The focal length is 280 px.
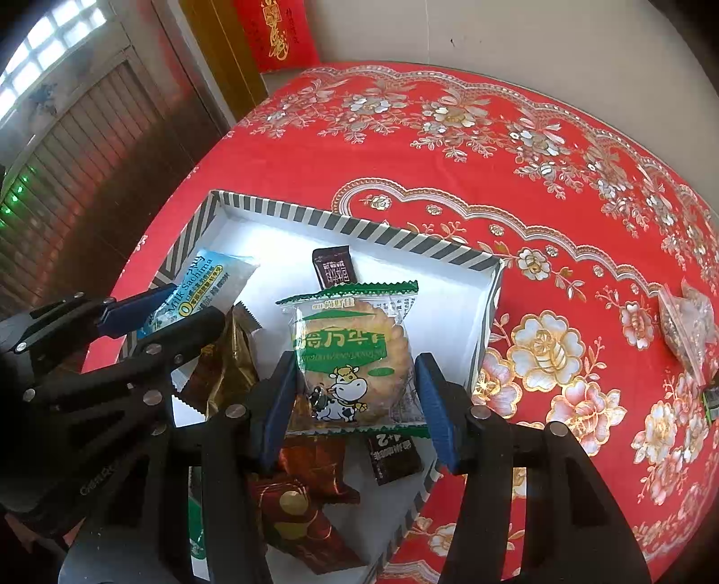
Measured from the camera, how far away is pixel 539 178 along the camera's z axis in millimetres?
206

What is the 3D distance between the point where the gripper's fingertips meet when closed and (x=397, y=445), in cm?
5.0

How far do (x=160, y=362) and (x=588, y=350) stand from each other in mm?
246

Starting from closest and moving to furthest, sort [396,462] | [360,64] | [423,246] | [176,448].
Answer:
[176,448] → [396,462] → [423,246] → [360,64]

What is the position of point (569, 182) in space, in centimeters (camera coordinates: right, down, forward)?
(21.4, -11.1, 20.0)

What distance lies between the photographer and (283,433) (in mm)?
82

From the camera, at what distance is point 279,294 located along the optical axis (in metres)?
0.188

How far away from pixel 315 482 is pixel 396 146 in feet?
0.902

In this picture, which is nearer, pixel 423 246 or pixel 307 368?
pixel 307 368

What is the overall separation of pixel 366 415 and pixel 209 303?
0.307 ft

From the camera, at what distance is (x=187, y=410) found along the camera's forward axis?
162 millimetres

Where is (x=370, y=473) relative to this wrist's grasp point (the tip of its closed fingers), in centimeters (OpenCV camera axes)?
(0.7, 6.4, 0.3)

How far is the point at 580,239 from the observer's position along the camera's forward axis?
175 millimetres

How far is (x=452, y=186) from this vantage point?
211 millimetres

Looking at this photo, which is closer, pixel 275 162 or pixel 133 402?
pixel 133 402

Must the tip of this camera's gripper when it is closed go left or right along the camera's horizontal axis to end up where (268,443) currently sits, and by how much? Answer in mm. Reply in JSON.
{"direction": "left", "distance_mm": 26}

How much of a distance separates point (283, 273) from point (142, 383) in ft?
0.430

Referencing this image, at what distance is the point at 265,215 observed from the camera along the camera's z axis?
0.197 metres

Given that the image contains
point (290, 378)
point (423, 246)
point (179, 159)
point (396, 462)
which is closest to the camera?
point (290, 378)

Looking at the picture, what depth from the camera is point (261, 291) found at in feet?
0.627

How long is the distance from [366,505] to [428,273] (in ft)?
0.487

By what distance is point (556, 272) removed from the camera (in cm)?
16.8

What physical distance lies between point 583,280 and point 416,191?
15.6cm

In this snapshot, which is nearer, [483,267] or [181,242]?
[483,267]

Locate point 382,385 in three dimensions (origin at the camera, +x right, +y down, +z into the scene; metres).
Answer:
(0.010, 0.036, 0.104)

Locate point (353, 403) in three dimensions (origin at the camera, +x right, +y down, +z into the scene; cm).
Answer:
(-0.1, 4.2, 10.1)

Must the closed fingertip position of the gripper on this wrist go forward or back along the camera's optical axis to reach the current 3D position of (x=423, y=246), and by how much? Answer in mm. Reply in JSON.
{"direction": "forward", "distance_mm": 27}
